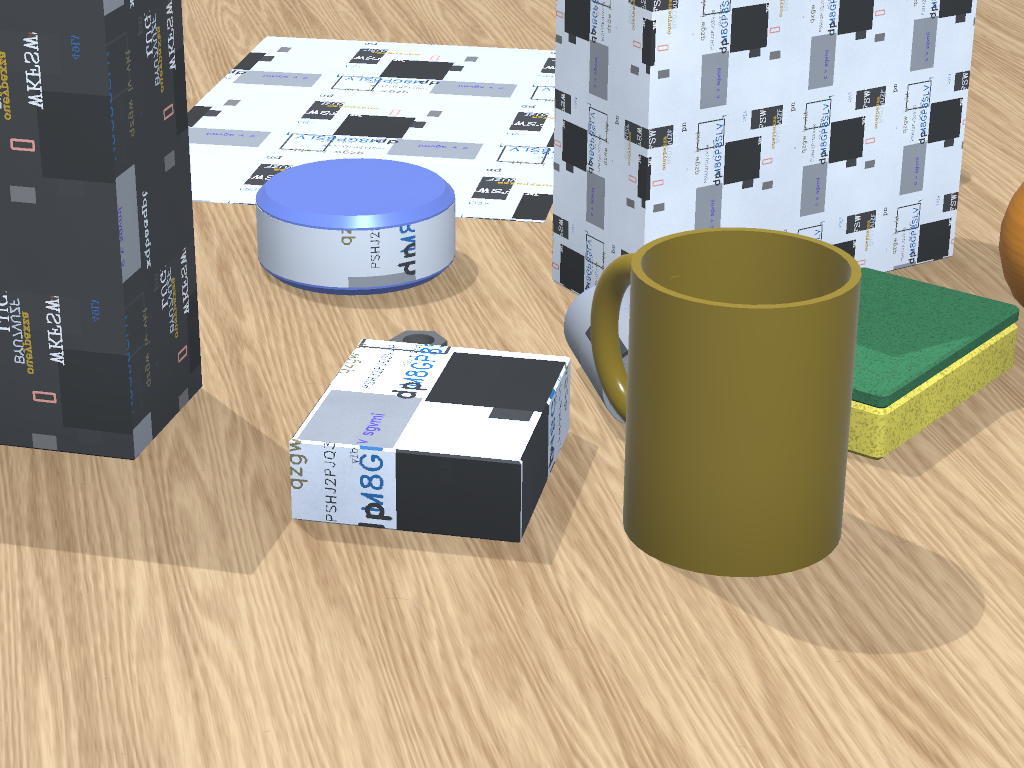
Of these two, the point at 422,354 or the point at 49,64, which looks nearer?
the point at 49,64

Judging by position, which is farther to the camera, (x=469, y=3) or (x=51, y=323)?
(x=469, y=3)

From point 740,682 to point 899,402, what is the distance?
17.1cm

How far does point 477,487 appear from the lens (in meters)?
0.697

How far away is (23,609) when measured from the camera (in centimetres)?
66.0

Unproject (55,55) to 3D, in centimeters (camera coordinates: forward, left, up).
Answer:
(70.1, 14.8, 10.6)

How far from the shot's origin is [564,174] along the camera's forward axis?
2.929 feet

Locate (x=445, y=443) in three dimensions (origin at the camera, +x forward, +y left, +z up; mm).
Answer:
(702, 22, -19)

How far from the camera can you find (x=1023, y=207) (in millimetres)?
844

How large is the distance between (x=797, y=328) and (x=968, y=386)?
0.175 metres

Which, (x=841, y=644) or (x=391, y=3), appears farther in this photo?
(x=391, y=3)

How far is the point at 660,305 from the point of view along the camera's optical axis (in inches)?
25.98

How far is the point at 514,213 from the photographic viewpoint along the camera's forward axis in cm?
99.7

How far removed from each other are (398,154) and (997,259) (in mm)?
305

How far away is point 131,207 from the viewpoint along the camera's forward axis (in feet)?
2.393

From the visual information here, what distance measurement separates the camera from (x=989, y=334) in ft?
2.646

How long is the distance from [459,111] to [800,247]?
18.50 inches
